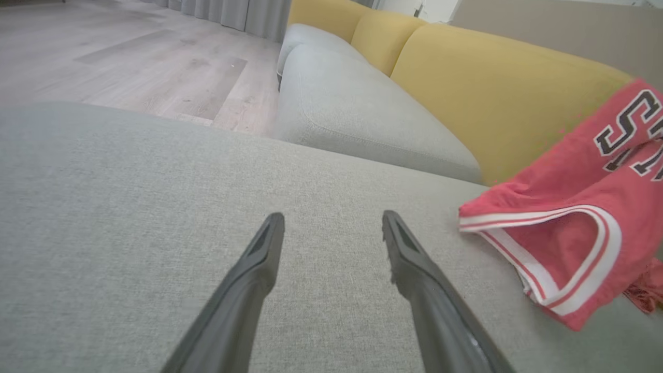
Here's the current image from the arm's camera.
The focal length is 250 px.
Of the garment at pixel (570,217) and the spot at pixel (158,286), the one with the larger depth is the garment at pixel (570,217).
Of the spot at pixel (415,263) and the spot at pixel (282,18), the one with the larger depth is the spot at pixel (282,18).
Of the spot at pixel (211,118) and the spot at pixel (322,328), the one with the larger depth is the spot at pixel (211,118).
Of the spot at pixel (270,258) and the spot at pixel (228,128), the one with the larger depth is the spot at pixel (228,128).
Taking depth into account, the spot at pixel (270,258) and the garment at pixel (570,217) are 0.290 metres apart.
